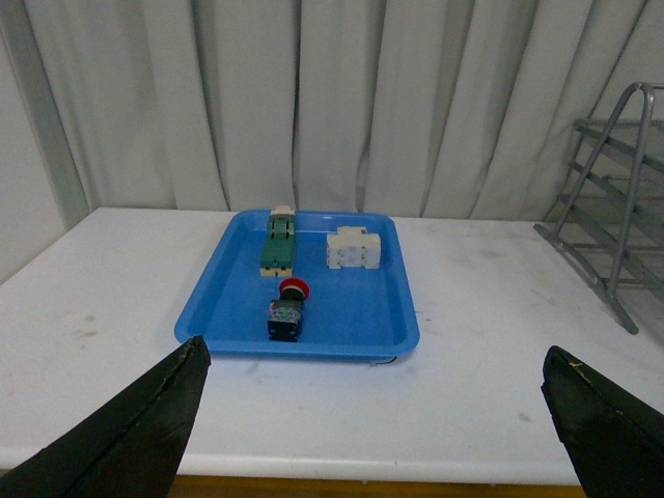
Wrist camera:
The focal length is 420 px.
The surface at (611, 461) vs the surface at (257, 320), which is nearer the lens? Use a full sentence. Of the two, the surface at (611, 461) and the surface at (257, 320), the one nearest the camera is the surface at (611, 461).
How far into the scene is the surface at (65, 340), counting from the camera? Roughly is fine. Use a full sentence. The distance from the camera to the surface at (65, 340) comes out to 464 millimeters.
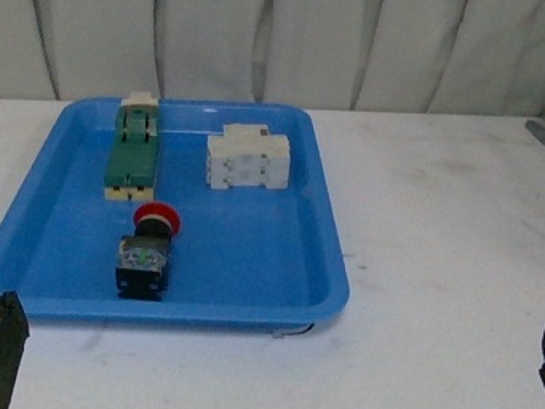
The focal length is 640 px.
The surface at (122, 309) vs the surface at (368, 2), which is nearer the lens? Use a full sentence. Of the two, the surface at (122, 309) and the surface at (368, 2), the one nearest the camera is the surface at (122, 309).
How far into the scene is the surface at (285, 115), counting from the camera? Roughly is fine. Use a full sentence. The distance from the camera to the surface at (285, 115) comes out to 688 millimeters.
